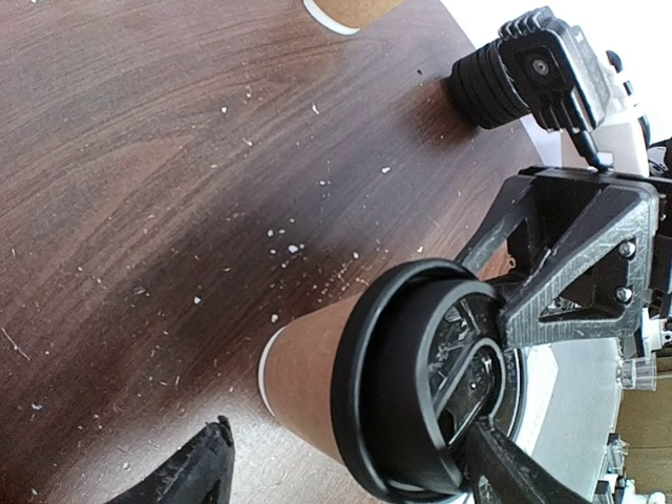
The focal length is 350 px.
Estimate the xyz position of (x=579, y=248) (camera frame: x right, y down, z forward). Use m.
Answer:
(0.084, -0.005, 0.109)

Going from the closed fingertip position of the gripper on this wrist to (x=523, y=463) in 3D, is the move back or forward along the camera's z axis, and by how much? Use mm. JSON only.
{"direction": "back", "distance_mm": 28}

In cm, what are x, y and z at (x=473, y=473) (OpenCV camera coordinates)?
(3.6, 6.0, 8.4)

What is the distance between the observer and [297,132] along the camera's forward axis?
212 mm

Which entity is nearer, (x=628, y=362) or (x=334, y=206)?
(x=334, y=206)

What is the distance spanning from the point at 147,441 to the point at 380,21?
1.292 ft

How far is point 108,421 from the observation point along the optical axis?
0.118 m

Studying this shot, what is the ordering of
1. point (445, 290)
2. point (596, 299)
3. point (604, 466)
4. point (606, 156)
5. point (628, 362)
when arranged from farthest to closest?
point (628, 362)
point (604, 466)
point (606, 156)
point (596, 299)
point (445, 290)

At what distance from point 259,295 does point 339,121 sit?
13.7cm

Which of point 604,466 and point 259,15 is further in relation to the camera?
point 604,466

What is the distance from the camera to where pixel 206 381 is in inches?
5.91

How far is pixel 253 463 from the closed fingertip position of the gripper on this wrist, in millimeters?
90

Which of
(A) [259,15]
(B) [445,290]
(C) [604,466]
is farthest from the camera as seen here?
(C) [604,466]

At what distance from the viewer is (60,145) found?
0.407 feet

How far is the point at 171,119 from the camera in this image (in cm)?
16.3

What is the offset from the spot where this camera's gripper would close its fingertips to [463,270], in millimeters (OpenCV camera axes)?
(41, -49, 29)

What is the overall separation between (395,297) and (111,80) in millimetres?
181

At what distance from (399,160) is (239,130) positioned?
0.130 m

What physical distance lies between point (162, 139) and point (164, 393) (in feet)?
0.409

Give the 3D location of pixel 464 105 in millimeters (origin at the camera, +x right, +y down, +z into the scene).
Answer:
(128, -169, 341)

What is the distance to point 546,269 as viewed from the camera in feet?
0.369

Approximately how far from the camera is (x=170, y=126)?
162mm

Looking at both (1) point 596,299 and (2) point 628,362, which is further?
(2) point 628,362

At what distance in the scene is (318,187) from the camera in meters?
0.214

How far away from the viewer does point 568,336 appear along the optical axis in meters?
0.118

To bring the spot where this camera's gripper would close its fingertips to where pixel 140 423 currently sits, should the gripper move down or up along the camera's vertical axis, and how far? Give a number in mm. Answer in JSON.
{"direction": "down", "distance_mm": 19}

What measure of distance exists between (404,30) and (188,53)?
25.9 cm
